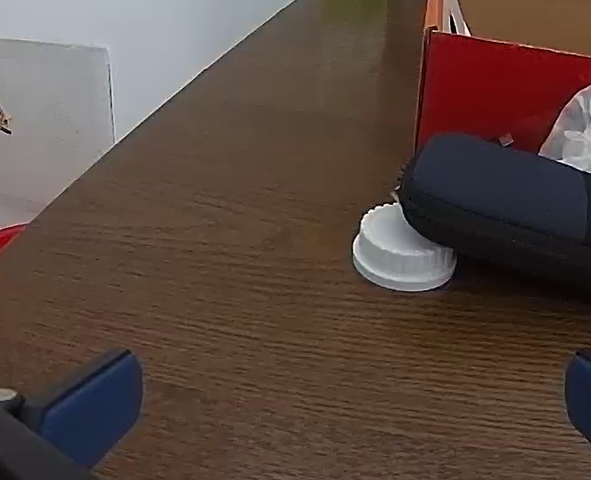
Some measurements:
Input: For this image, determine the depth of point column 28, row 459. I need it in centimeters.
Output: 7.9
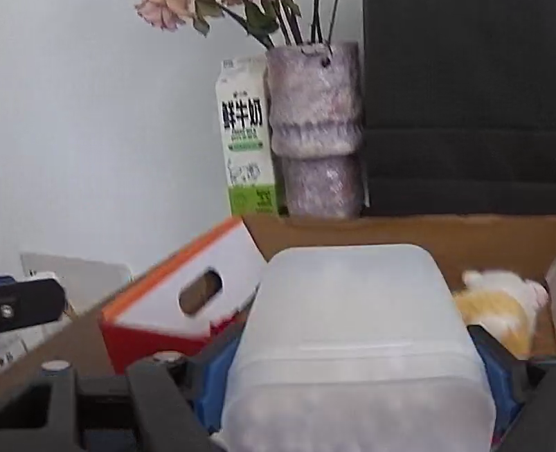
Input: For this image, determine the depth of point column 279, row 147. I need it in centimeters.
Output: 69.6
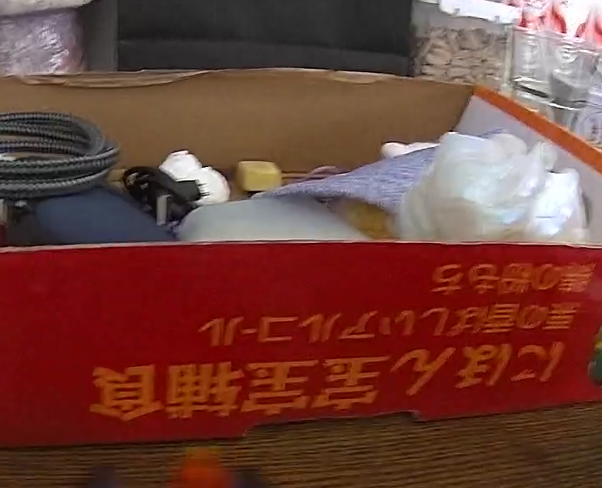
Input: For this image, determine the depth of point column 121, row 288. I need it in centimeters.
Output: 14.8
